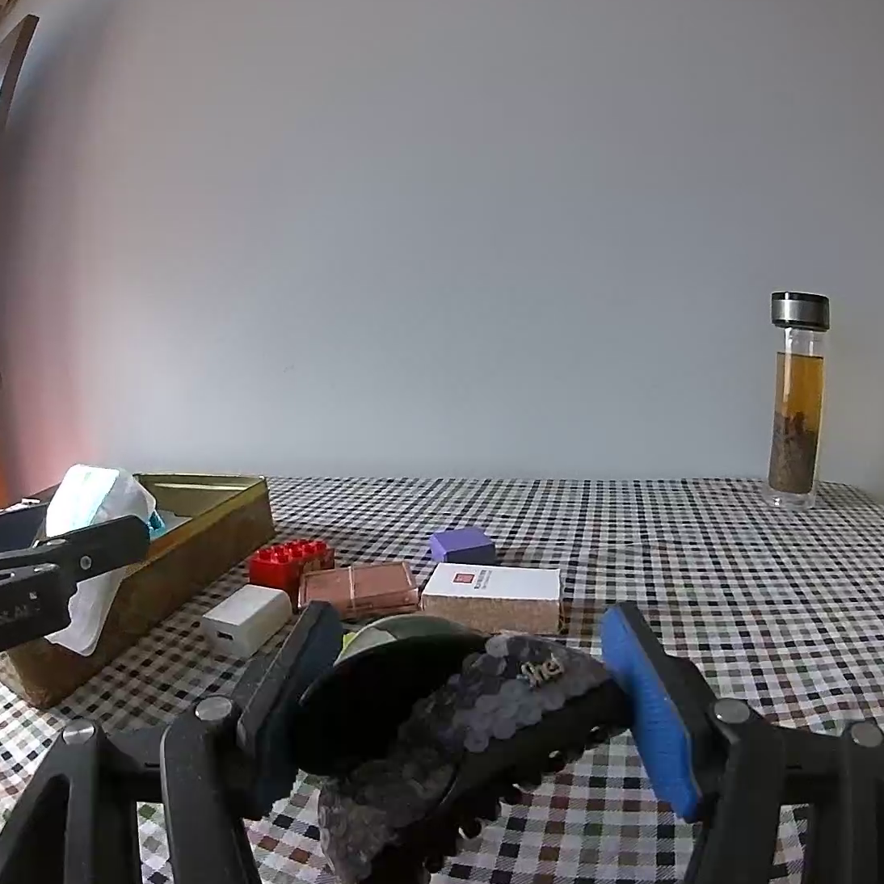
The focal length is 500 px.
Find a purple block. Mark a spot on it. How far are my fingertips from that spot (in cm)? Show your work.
Where the fingertips would meet: at (472, 615), depth ≈ 12.9 cm
Purple block: at (470, 545), depth ≈ 34.2 cm
Forward = object depth - fingertip depth = 34.2 - 12.9 = 21.3 cm
Right of the fingertips ≈ 0.1 cm
Down from the fingertips ≈ 1.0 cm
Total distance = √(forward² + right² + down²) = √(21.3² + 0.1² + 1.0²) = 21.3 cm
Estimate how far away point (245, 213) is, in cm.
54.0
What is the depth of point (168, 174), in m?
0.54
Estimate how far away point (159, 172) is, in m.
0.54
